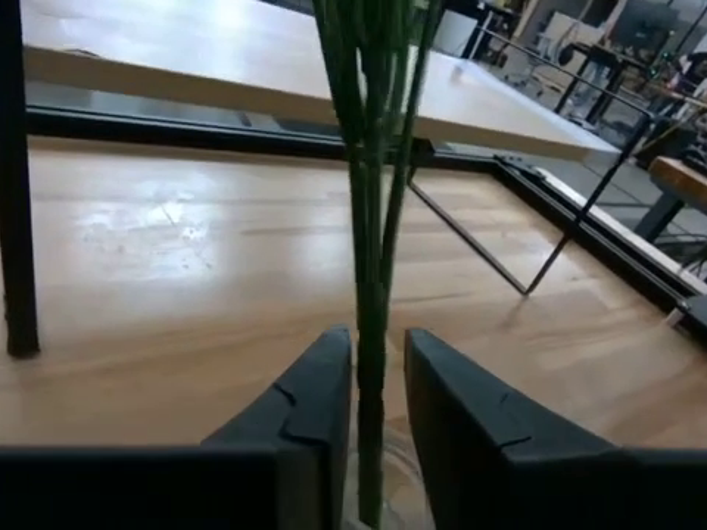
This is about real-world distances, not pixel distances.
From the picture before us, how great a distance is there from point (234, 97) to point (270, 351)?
150 mm

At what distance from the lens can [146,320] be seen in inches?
10.61

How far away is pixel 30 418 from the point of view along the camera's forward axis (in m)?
0.202

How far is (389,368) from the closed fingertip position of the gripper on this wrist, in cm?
20.7

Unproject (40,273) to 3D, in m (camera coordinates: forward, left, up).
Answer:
(0.268, 0.181, -0.005)

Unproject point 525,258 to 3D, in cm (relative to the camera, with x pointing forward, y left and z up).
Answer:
(52.2, -18.6, 0.7)

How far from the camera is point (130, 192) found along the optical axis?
1.191 ft

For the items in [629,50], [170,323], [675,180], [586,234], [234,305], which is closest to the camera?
[170,323]

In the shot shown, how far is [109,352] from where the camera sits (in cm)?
24.3

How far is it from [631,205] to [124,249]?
396.6 cm

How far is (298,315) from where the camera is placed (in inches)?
12.53

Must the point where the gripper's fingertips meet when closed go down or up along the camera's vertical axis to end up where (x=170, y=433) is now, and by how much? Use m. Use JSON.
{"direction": "down", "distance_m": 0.059}

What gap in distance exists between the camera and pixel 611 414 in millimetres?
354

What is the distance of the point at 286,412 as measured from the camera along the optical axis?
0.065m

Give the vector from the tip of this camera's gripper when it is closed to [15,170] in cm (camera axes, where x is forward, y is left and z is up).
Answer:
(5.7, 12.9, 5.4)

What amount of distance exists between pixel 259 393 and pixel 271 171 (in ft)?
0.894

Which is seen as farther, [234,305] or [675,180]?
[675,180]

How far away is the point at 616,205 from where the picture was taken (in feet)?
11.411

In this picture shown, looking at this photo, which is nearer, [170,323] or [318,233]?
[170,323]

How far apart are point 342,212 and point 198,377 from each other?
0.244 metres

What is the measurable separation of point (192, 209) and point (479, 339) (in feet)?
0.807

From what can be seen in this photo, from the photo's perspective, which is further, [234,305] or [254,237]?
[254,237]

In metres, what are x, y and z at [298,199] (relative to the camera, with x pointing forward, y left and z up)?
(0.448, 0.052, 0.061)

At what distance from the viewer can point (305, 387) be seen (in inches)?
2.89

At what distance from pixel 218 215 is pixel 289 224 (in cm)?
6.0

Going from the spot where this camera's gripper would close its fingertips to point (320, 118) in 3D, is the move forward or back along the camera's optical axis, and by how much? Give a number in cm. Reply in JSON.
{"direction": "forward", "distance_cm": 11.0}

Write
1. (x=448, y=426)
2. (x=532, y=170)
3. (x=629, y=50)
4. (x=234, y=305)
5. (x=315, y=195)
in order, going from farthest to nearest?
(x=629, y=50), (x=532, y=170), (x=315, y=195), (x=234, y=305), (x=448, y=426)
